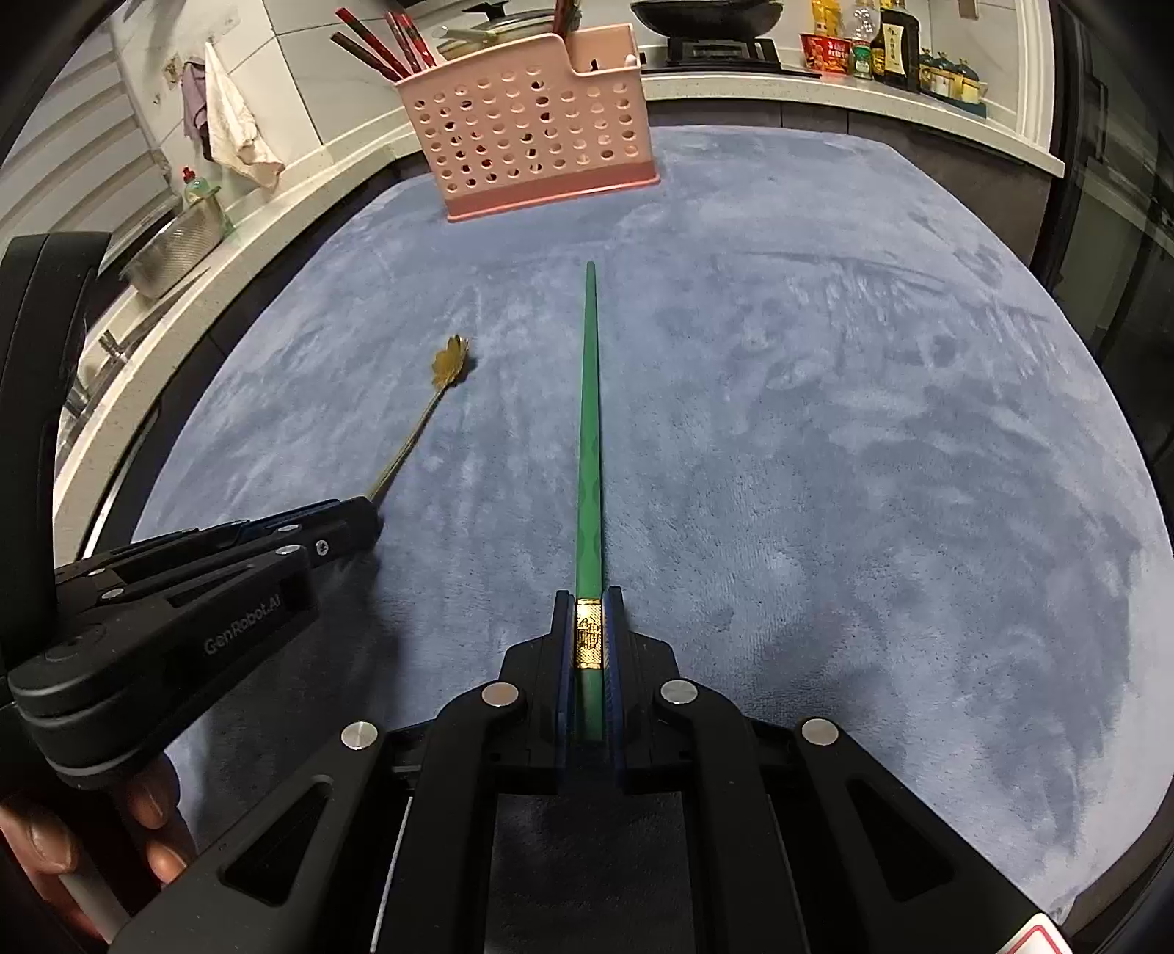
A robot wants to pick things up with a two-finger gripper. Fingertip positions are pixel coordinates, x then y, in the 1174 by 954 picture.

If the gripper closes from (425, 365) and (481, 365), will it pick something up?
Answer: Yes

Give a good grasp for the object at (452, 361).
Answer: [[420, 363], [489, 363]]

